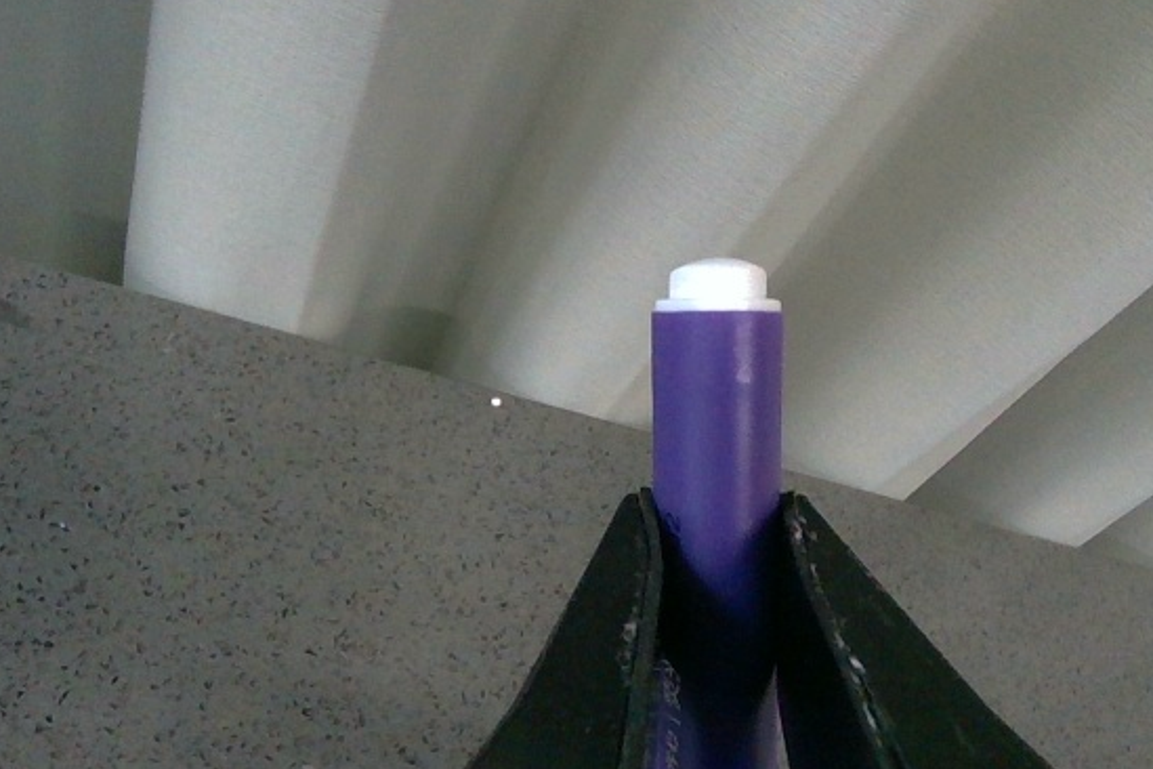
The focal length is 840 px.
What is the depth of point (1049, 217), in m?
0.327
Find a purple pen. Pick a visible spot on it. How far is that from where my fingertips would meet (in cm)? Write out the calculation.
Where the fingertips would meet: pixel (704, 528), depth ≈ 10.2 cm
Purple pen: pixel (719, 320), depth ≈ 8.9 cm
Ahead = object depth − fingertip depth = 8.9 − 10.2 = -1.3 cm
Right of the fingertips ≈ 0.0 cm
Down from the fingertips ≈ -2.5 cm
Straight-line distance = √(ahead² + right² + down²) = √((-1.3)² + 0.0² + (-2.5)²) = 2.8 cm
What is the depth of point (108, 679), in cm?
22.0
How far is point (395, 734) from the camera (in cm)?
24.5
